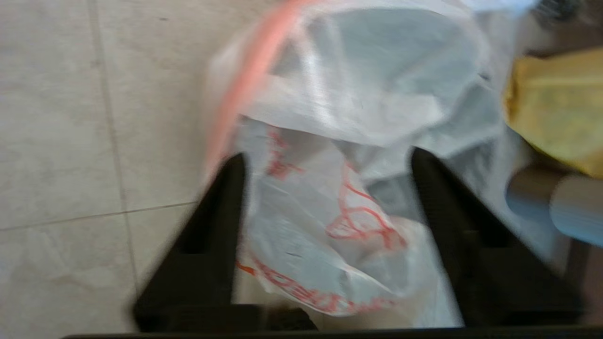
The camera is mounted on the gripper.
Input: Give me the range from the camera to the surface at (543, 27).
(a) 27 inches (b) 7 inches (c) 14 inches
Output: a
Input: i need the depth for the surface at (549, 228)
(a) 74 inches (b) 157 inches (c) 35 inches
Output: c
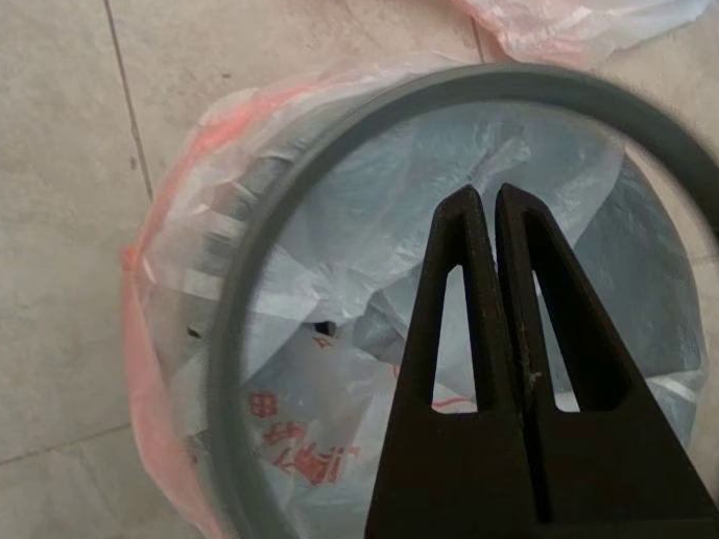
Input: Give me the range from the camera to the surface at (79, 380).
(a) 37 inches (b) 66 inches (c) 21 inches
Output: c
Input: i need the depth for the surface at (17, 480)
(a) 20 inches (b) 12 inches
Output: a
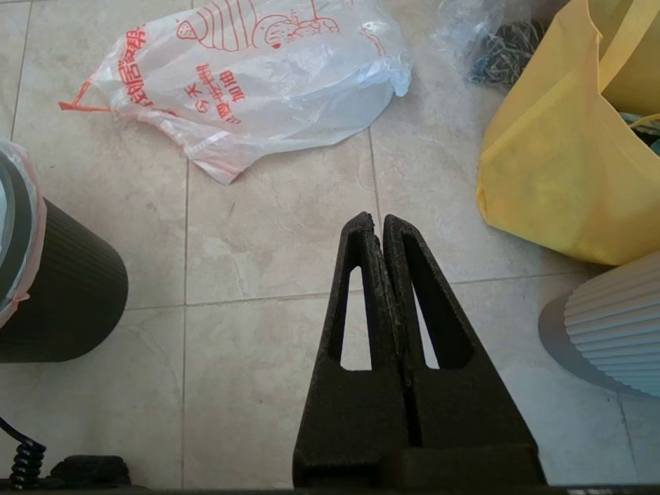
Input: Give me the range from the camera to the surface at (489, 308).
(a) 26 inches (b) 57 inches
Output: a
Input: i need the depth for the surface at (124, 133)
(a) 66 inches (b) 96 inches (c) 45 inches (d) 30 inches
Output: d
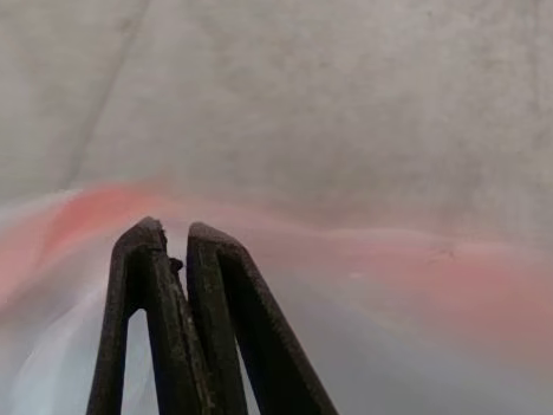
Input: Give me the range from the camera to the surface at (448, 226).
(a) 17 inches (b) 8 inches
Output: a
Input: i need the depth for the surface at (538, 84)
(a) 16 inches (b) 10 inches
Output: a
